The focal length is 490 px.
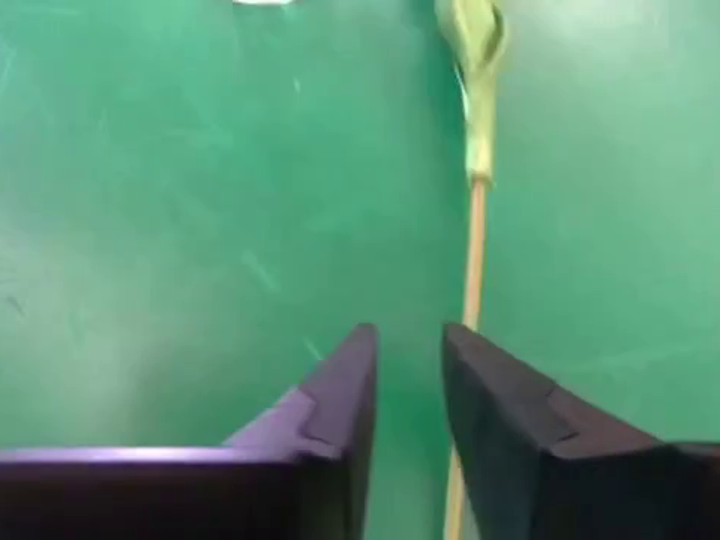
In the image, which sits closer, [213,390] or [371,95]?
[213,390]

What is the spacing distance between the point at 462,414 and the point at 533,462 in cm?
2.9

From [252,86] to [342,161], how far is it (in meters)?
0.040

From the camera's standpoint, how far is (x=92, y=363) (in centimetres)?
14.5

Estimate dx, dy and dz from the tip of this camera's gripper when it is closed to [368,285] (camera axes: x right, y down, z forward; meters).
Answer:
(-0.011, -0.013, 0.045)

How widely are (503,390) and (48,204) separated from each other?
0.149 m

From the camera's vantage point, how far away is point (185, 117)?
0.162 meters

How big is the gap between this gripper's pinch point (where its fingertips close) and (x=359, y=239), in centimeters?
5.7

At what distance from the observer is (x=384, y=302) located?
153mm

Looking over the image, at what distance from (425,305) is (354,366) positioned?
2.97 inches

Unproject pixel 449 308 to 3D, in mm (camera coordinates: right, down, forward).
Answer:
(28, 12, 154)

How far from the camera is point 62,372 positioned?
0.144 meters

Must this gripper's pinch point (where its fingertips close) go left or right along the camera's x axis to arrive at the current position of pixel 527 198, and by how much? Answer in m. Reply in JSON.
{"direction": "right", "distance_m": 0.043}

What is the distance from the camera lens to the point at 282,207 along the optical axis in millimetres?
158

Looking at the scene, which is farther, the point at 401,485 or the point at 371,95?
the point at 371,95

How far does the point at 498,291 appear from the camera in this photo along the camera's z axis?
15.6cm

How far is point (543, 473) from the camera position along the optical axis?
0.060 meters

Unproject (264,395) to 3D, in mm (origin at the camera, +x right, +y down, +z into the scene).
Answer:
(-28, 37, 146)

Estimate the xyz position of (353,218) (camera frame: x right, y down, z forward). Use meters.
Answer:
(-0.002, -0.017, 0.158)

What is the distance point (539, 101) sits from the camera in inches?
6.67

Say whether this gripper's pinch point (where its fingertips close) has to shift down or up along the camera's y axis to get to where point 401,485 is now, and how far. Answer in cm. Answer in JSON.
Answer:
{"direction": "down", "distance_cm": 4.6}

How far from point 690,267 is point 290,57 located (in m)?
0.154

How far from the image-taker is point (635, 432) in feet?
0.200

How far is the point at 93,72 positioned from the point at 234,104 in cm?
4.8
